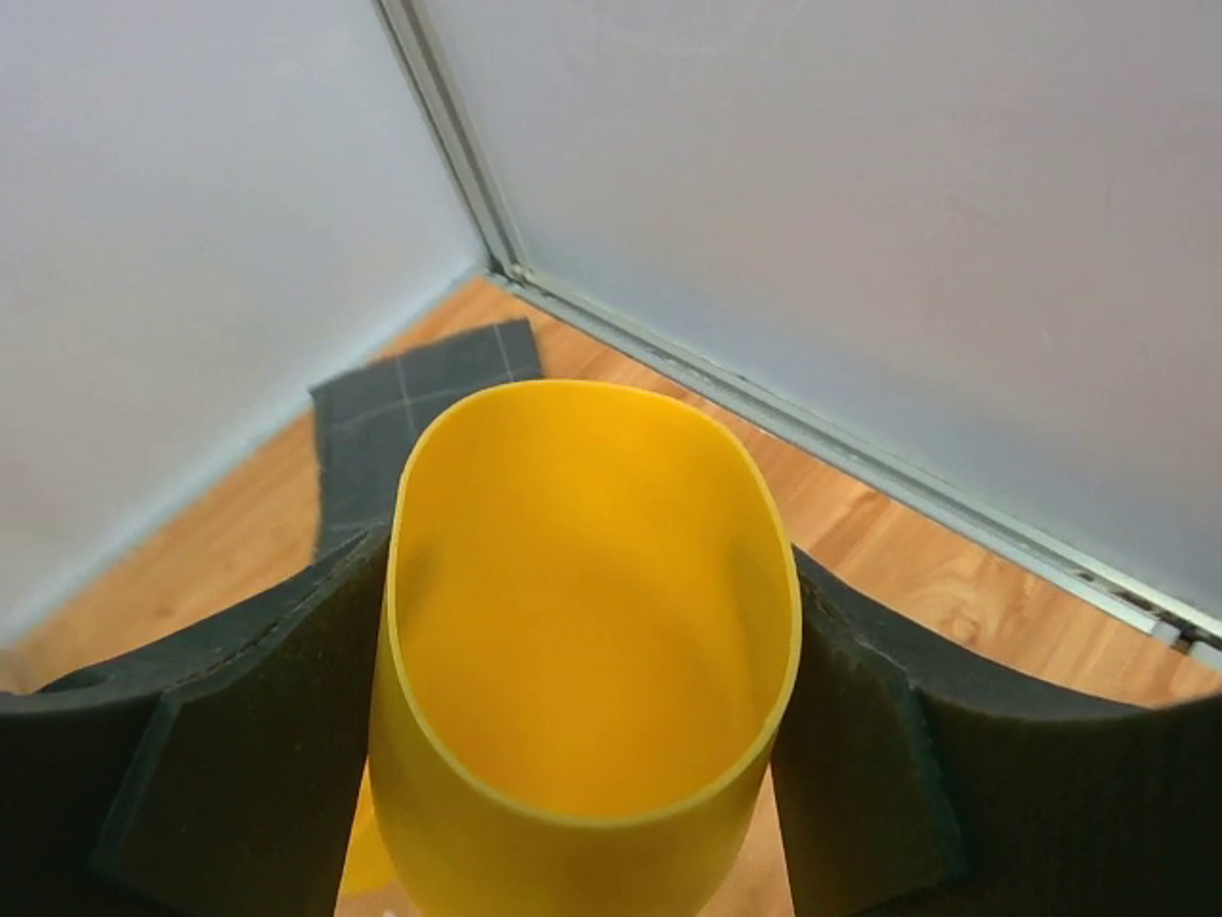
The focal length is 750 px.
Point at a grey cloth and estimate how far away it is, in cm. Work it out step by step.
Pixel: (375, 409)
Endpoints: (320, 470), (539, 357)
Span in pixels = √((539 - 320)² + (470 - 357)²) = 246 px
Actual span ≈ 19.5 cm
Depth = focal length · actual span / span in pixels = 750 · 19.5 / 246 = 59.5 cm
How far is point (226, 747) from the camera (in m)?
0.08
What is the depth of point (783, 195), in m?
0.45
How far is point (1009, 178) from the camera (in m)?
0.34
